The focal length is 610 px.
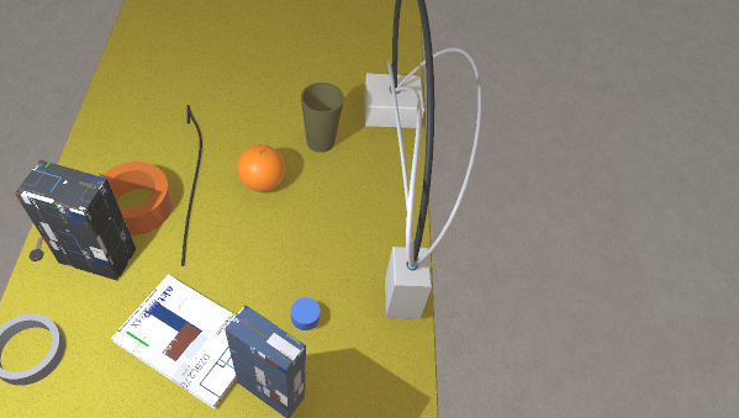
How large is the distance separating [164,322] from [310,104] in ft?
1.446

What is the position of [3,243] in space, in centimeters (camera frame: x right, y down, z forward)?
(-119.4, 11.2, 190.4)

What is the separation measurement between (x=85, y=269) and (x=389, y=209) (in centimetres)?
48.9

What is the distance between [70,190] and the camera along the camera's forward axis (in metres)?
0.770

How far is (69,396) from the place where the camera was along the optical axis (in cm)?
78.8

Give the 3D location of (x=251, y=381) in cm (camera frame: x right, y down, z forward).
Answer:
(-15.4, 22.4, 77.5)

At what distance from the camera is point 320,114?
39.00 inches

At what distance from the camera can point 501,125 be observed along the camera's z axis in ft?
7.954

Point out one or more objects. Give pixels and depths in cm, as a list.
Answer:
- cap (305, 313): 87.0 cm
- box (267, 360): 67.2 cm
- cup (320, 121): 100.7 cm

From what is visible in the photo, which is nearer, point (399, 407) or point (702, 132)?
point (399, 407)

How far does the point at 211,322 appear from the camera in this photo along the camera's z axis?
0.858 m

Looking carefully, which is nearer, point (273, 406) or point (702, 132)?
point (273, 406)

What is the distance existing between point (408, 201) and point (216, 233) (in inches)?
14.17

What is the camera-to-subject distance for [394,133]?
1.126m

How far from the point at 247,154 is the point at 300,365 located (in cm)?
40.1

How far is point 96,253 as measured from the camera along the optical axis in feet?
2.746

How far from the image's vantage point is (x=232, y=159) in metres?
1.055
